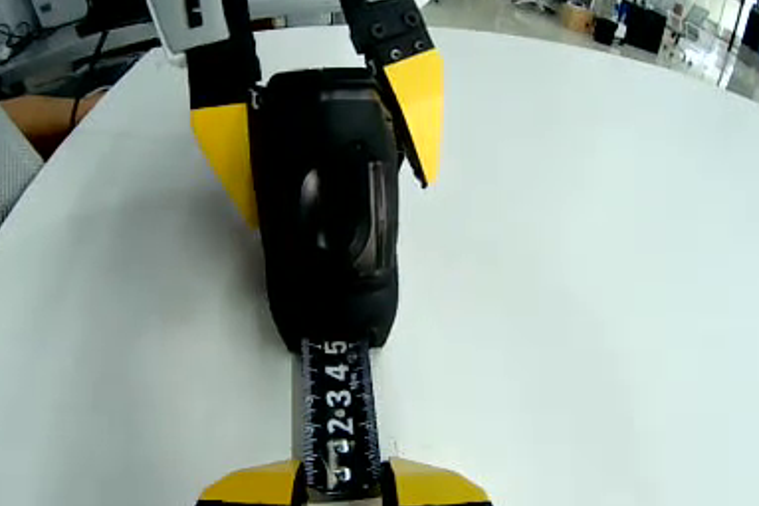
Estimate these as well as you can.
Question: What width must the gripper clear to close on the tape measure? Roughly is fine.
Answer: 1 inch

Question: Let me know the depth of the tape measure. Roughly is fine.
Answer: 5 inches

